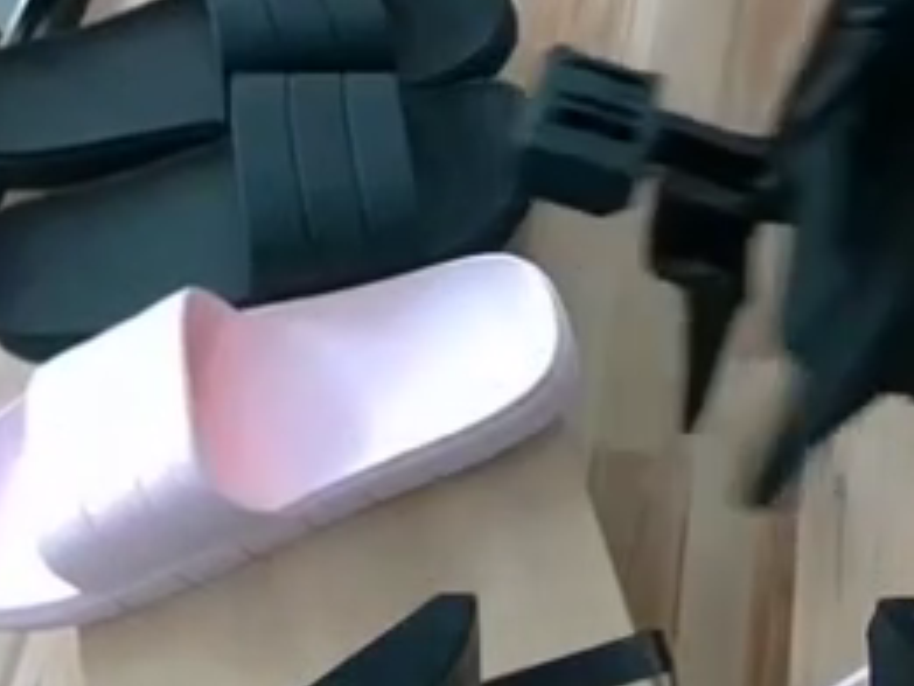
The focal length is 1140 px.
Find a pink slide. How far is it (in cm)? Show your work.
Pixel: (225, 425)
Edges: (179, 296), (284, 540)
Apparent size = √((284 - 179)² + (540 - 296)²) = 266 px
Physical size ≈ 10.2 cm
Distance = focal length × physical size / apparent size = 1140 × 10.2 / 266 = 43.7 cm
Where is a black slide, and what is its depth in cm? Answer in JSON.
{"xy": [96, 99], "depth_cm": 49.8}
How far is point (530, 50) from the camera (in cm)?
59.9
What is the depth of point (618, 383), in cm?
50.4
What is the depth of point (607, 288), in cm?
52.7
